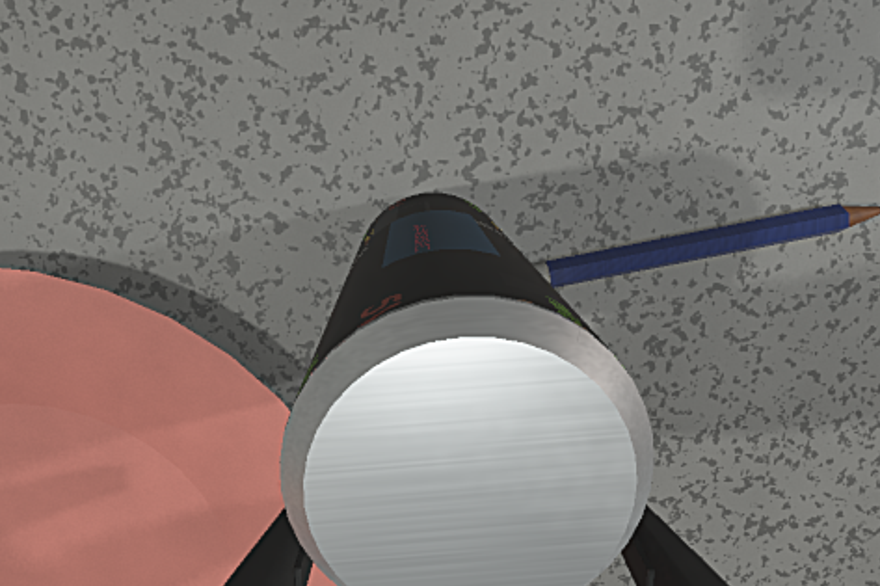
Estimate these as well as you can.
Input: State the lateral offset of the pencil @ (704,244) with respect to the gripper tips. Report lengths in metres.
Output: 0.085 right
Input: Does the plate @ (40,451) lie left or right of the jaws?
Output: left
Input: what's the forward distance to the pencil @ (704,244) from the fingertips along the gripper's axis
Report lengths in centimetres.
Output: 5.9
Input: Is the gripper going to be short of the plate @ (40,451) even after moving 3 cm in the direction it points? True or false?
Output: True
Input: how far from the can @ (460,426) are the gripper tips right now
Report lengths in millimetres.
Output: 93
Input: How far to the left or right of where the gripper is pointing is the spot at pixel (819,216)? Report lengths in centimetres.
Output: 12.4 right
